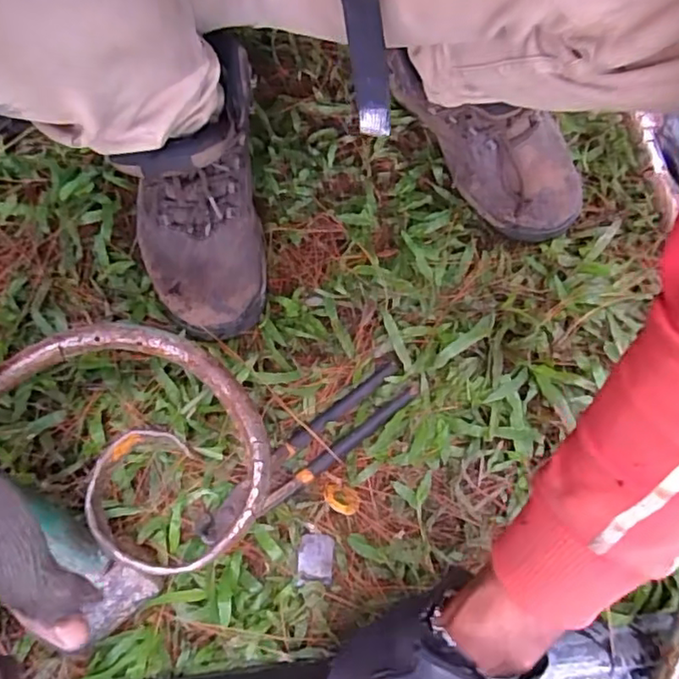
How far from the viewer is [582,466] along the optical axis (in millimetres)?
289

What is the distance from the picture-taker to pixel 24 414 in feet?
1.680

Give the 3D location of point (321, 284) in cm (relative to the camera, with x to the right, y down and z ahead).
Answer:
(-1.7, -5.2, 57.1)

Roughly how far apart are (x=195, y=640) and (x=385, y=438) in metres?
0.222

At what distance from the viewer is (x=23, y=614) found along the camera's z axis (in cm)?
31.2

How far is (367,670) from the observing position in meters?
0.333

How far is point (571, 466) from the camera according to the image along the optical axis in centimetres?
29.6

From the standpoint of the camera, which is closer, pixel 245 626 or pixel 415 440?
pixel 245 626

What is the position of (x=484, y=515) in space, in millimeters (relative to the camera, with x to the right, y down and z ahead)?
(124, 150, 518)

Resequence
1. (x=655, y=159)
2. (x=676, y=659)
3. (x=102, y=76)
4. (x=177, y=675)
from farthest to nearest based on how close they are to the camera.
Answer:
(x=655, y=159), (x=177, y=675), (x=676, y=659), (x=102, y=76)

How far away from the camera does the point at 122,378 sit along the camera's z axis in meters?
0.540

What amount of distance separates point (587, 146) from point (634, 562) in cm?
46.7

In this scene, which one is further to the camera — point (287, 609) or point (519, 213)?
point (519, 213)

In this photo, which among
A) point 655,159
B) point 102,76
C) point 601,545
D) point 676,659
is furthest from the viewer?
point 655,159

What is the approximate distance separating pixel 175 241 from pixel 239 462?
7.83 inches

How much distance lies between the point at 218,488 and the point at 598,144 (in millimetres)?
498

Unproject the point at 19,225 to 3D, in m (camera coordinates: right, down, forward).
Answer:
(-0.298, -0.106, 0.566)

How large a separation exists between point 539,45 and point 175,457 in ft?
1.328

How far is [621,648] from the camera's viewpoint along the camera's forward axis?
44.4 cm

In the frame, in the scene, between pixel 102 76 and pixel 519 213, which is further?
pixel 519 213

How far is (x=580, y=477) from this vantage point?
288 mm

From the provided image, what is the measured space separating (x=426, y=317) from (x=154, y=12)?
339 millimetres

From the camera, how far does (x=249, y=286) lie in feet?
1.779
